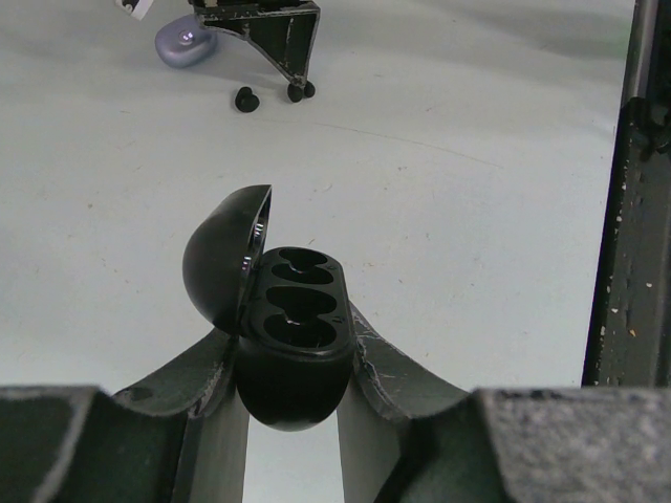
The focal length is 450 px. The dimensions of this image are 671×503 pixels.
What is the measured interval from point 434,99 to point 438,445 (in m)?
0.451

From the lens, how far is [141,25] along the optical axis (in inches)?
18.68

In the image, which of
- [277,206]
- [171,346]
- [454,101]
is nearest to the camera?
[171,346]

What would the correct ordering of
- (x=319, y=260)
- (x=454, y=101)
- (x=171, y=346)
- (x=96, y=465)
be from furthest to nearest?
(x=454, y=101)
(x=171, y=346)
(x=319, y=260)
(x=96, y=465)

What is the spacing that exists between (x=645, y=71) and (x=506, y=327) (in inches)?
11.74

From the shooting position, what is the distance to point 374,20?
1.572ft

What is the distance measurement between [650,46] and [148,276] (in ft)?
1.755

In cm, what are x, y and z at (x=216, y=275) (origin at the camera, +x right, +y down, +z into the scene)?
(-2.7, 0.5, 10.0)

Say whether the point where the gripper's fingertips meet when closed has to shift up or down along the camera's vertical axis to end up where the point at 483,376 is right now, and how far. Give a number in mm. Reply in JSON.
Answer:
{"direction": "down", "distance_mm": 82}

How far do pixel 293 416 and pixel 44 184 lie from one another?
0.431 metres

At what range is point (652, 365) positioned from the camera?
1.229 feet

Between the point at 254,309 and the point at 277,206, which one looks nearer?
the point at 254,309

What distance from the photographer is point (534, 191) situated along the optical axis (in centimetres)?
42.3

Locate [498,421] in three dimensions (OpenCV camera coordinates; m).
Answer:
(0.011, 0.012, 0.032)

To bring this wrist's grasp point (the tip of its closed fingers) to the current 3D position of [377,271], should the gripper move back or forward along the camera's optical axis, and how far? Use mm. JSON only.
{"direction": "forward", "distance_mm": 248}

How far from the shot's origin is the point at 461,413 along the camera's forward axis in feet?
0.119

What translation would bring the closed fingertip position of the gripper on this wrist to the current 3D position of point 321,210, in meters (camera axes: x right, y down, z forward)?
(-0.001, -0.057, 0.264)

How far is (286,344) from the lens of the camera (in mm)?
94

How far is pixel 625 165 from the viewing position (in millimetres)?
429

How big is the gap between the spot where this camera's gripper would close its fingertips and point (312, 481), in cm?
25.2

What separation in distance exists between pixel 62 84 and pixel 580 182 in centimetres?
52.2

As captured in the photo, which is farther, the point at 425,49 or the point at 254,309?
the point at 425,49

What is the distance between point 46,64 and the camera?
0.458m

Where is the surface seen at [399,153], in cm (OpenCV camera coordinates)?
(6.0, -9.3, 43.2)

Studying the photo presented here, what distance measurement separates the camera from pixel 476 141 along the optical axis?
17.21 inches

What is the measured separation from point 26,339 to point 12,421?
0.425 m

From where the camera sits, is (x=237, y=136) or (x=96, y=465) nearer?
(x=96, y=465)
